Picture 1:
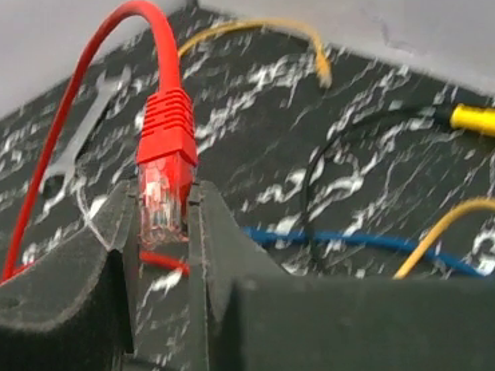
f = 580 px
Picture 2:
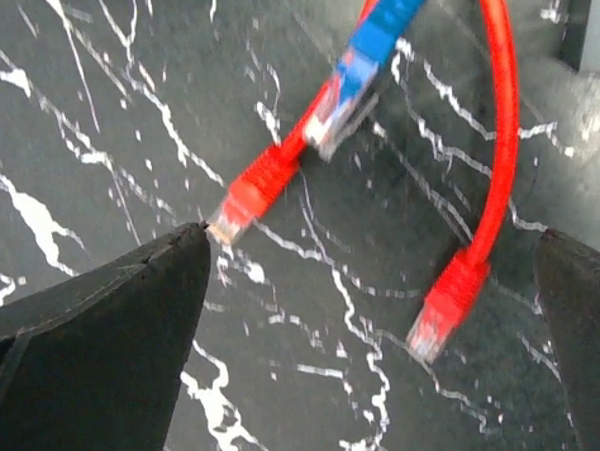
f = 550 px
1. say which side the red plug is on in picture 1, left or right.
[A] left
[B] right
A
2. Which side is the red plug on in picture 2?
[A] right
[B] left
A
